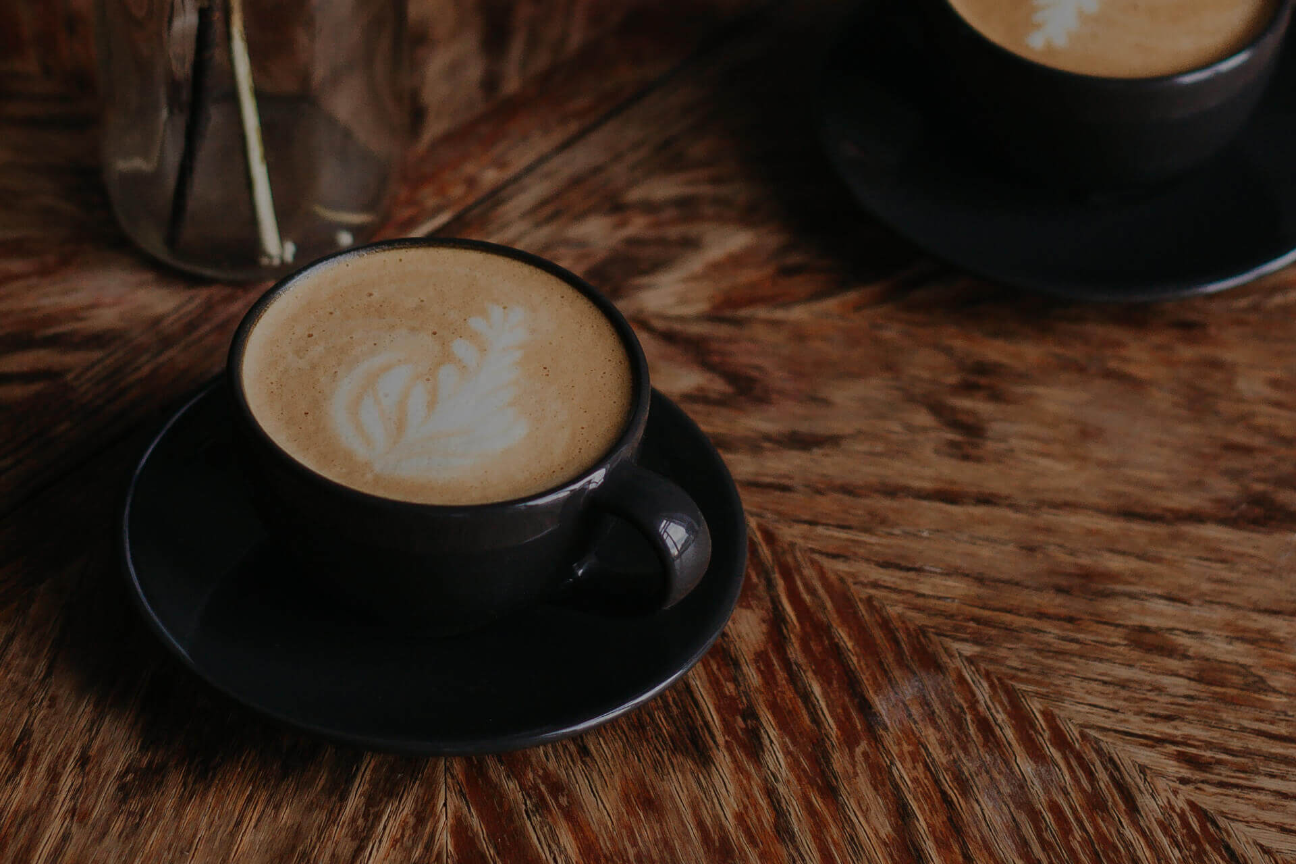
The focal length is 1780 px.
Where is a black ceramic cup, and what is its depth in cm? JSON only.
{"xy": [476, 535], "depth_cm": 39.5}
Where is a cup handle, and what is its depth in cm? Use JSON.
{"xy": [660, 532], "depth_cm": 40.2}
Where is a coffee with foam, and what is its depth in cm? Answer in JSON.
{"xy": [438, 374], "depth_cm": 42.7}
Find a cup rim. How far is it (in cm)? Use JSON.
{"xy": [420, 505], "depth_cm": 38.9}
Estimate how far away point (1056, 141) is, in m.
0.539
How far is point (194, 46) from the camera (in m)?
0.502
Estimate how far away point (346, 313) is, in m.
0.435
